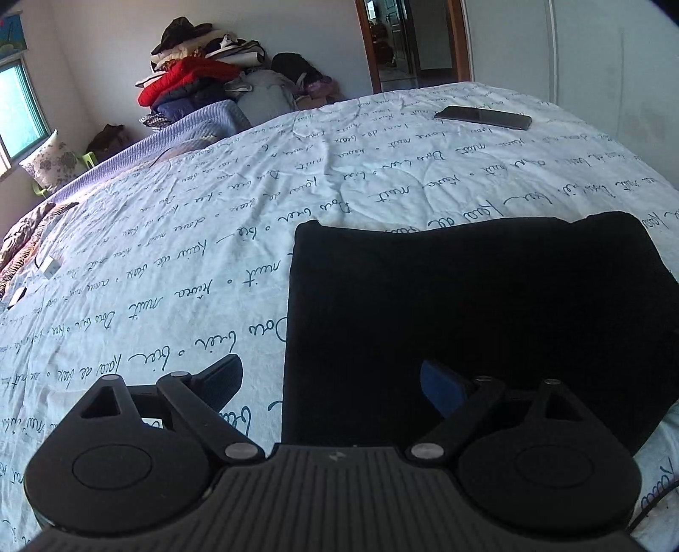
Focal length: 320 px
### Distance of the spot at pixel (275,64) from the lens?
[a] 200.6 centimetres
[b] 95.3 centimetres
[a] 200.6 centimetres

### Which of the two, the spot at pixel (346,109) or the spot at pixel (314,270), is further from the camera?
[a] the spot at pixel (346,109)
[b] the spot at pixel (314,270)
[a] the spot at pixel (346,109)

### Give the depth of the spot at pixel (468,232) relative to the camera.
[a] 21.7 centimetres
[b] 14.6 centimetres
[a] 21.7 centimetres

### How far is the spot at pixel (387,31) from me, looking through this camera?
[a] 319.0 centimetres
[b] 150.0 centimetres
[a] 319.0 centimetres

